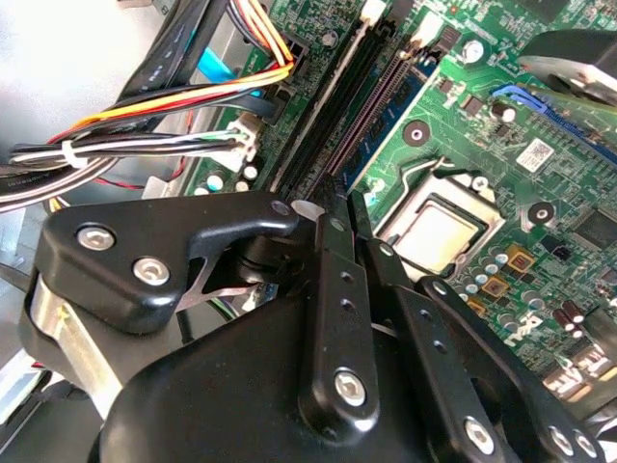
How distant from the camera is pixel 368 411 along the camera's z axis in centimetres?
6.5

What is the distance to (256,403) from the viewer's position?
0.211 feet

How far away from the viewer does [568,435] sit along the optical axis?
0.271 feet

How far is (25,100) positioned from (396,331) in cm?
22.0

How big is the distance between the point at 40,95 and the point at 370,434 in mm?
225

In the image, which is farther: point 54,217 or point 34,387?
point 34,387

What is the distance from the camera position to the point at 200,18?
0.111 metres

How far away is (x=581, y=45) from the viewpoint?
3.98 inches

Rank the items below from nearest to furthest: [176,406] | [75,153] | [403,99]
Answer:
[176,406], [75,153], [403,99]

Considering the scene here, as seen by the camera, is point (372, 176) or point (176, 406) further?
point (372, 176)

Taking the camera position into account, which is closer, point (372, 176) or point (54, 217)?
point (54, 217)

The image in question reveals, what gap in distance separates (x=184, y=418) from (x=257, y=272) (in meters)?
0.063

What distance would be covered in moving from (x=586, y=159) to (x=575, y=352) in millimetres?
120

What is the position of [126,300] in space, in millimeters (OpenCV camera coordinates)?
(-33, 13, 69)

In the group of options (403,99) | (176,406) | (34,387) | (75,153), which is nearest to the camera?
(176,406)

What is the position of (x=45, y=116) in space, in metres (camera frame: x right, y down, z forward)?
(-0.139, -0.060, 0.201)

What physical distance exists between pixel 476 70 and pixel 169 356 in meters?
0.158

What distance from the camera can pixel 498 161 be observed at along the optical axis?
0.175m

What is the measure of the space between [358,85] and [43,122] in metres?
0.169

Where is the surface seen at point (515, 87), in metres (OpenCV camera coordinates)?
(0.080, -0.054, 0.146)

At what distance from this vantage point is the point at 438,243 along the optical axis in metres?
0.191

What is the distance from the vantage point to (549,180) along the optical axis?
6.99 inches

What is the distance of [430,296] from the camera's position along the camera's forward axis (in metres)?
0.118
